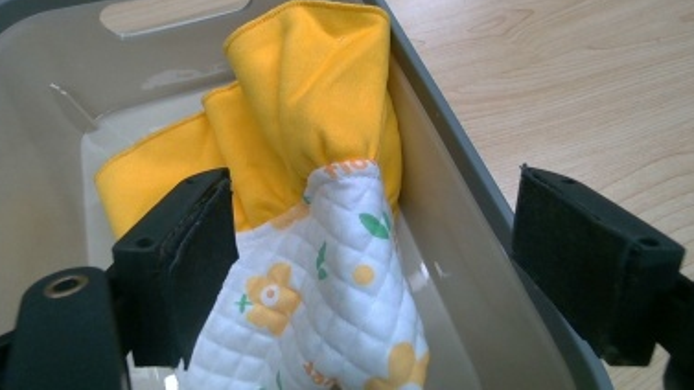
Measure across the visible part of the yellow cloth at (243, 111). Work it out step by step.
Actual size ≈ 9.1 cm
Opposite edges: (236, 31), (254, 227)
Apparent size = √((254 - 236)² + (227 - 31)²) = 197 px
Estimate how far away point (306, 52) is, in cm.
16.7
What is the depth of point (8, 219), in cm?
17.1
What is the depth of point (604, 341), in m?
0.072
